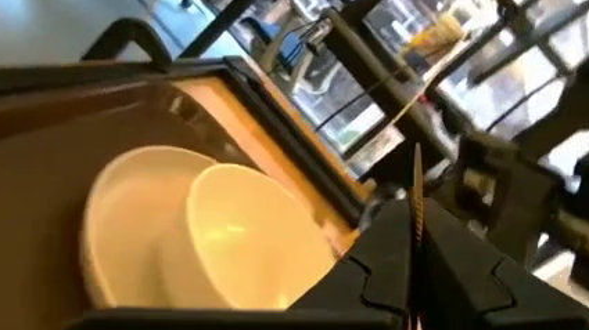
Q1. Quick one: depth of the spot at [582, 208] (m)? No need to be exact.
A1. Roughly 0.2 m

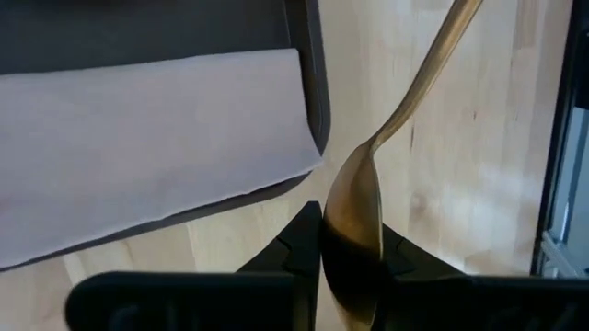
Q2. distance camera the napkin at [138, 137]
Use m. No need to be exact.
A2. Roughly 0.2 m

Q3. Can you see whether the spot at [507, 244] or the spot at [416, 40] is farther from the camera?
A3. The spot at [507, 244]

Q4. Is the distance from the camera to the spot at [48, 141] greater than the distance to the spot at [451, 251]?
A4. No

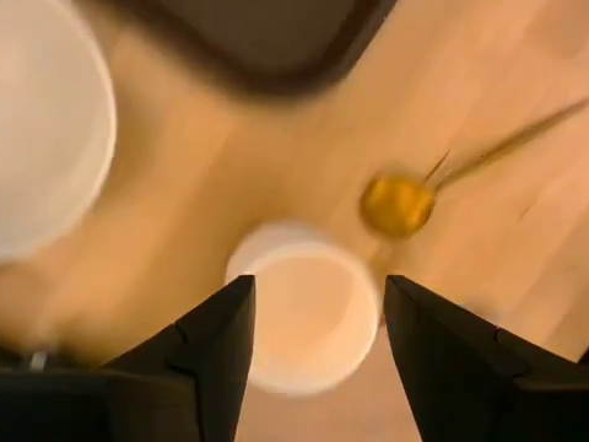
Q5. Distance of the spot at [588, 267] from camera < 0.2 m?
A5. No

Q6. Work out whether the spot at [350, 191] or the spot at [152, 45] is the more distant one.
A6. The spot at [350, 191]

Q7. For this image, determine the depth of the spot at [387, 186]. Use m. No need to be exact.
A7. Roughly 0.3 m

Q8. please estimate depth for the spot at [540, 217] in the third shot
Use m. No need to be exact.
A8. Roughly 0.3 m

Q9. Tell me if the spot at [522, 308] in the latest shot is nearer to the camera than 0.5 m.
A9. Yes

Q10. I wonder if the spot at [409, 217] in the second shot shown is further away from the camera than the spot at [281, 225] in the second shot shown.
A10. Yes

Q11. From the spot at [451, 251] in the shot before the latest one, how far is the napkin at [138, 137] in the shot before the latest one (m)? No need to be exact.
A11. Roughly 0.4 m

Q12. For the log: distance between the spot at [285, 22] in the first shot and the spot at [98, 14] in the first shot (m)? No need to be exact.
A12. Roughly 0.9 m

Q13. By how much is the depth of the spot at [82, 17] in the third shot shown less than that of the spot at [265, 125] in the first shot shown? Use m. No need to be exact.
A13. 0.4 m

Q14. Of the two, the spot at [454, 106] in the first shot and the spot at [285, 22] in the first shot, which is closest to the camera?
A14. The spot at [454, 106] in the first shot

